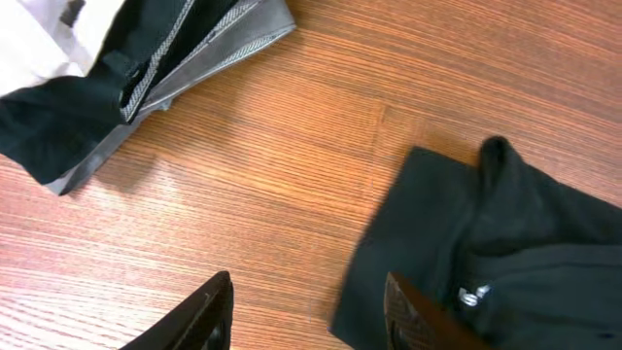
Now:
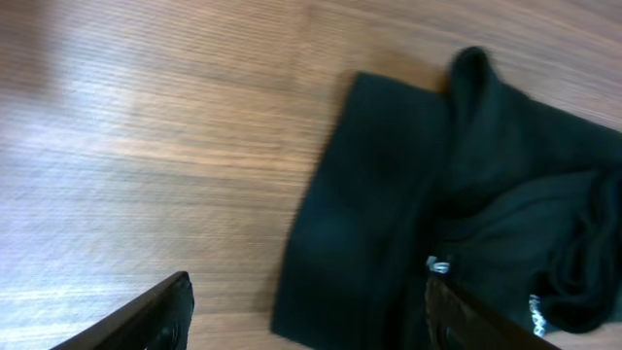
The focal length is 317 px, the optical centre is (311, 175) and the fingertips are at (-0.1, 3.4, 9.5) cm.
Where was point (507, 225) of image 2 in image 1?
[532, 278]
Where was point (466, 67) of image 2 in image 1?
[493, 148]
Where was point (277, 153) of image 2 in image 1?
[356, 200]
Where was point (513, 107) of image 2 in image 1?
[535, 182]
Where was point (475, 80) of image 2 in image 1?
[499, 157]
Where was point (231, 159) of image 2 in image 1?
[325, 200]
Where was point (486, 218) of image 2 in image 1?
[513, 266]
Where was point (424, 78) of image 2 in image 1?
[465, 157]
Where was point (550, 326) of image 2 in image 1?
out of view
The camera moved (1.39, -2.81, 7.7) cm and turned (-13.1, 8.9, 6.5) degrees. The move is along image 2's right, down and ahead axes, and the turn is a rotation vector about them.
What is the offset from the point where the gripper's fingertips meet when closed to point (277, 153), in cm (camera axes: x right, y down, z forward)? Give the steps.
Match in image 1: (356, 200)
Lens distortion: small
Corrected for the turn = (356, 200) rotated by (13.1, -8.9, -6.5) degrees = (305, 125)
Parallax in x = 305 - 277 = 28 px
Pixels from centre = 305 - 311 = -6 px
Depth = (focal length * move right - pixels from centre * move ahead) / parallax = (317 * 1.39 - (-6) * 7.7) / 28 = (440.63 - (-46.2)) / 28 = 486.83 / 28 = 17.4 cm
Right of the camera = (x - centre x) * depth / focal length = (277 - 311) * 17.4 / 317 = -1.9 cm
Down from the camera = (y - centre y) * depth / focal length = (153 - 175) * 17.4 / 317 = -1.2 cm
Offset = (right, down, depth) - fingertips = (-1.9, -1.2, 17.4) - (-0.1, 3.4, 9.5) = (-1.8, -4.6, 7.9) cm
Would the fingertips close on that exact spot? no
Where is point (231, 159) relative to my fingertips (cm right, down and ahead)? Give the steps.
Match in image 1: (325, 200)
Lens distortion: small
Corrected for the turn = (325, 200) rotated by (13.1, -8.9, -6.5) degrees = (274, 128)
Parallax in x = 274 - 231 = 43 px
Pixels from centre = 274 - 311 = -37 px
Depth = (focal length * move right - pixels from centre * move ahead) / parallax = (317 * 1.39 - (-37) * 7.7) / 43 = (440.63 - (-284.9)) / 43 = 725.53 / 43 = 16.9 cm
Right of the camera = (x - centre x) * depth / focal length = (231 - 311) * 16.9 / 317 = -4.3 cm
Down from the camera = (y - centre y) * depth / focal length = (159 - 175) * 16.9 / 317 = -0.9 cm
Offset = (right, down, depth) - fingertips = (-4.3, -0.9, 16.9) - (-0.1, 3.4, 9.5) = (-4.2, -4.3, 7.4) cm
Would the fingertips close on that exact spot? no
